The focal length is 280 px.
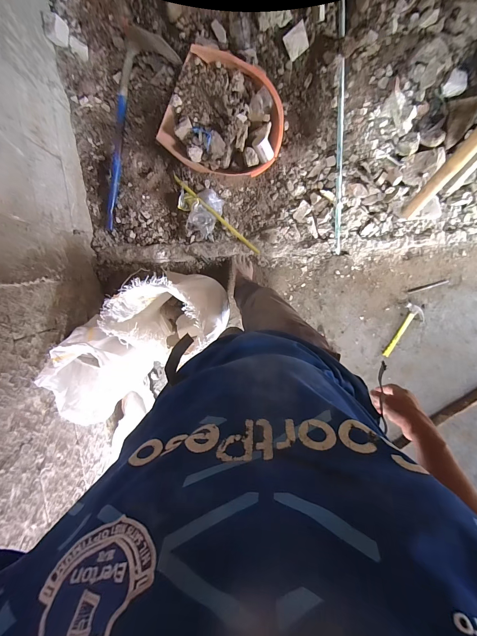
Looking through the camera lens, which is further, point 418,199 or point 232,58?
point 418,199

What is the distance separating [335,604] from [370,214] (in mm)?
1314

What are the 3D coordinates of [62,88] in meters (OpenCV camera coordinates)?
(-0.619, -0.806, 0.990)

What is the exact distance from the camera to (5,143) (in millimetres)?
762

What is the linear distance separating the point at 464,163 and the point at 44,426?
1566 millimetres

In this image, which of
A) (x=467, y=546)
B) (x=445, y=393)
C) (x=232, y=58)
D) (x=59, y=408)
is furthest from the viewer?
(x=445, y=393)

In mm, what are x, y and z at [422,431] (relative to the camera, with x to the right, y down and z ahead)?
(312, 192, 478)

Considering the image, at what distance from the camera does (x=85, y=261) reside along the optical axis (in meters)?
1.098

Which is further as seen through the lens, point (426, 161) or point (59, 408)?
point (426, 161)

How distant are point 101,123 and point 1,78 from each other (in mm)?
374

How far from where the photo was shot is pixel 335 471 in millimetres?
200

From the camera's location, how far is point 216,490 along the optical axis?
7.59 inches

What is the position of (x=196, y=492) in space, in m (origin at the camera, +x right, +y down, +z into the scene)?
(-0.028, 0.119, 0.192)

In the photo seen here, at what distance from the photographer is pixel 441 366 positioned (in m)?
1.279

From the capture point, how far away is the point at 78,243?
1.071 m

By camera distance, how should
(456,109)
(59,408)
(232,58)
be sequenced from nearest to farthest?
(59,408)
(232,58)
(456,109)

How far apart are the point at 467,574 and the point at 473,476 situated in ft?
5.340

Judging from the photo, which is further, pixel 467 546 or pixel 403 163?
pixel 403 163

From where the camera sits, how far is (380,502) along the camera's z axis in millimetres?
176

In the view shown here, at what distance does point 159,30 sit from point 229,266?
87.8cm

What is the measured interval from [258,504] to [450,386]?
58.08 inches

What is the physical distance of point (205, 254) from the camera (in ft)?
4.000

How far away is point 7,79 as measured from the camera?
0.770 meters
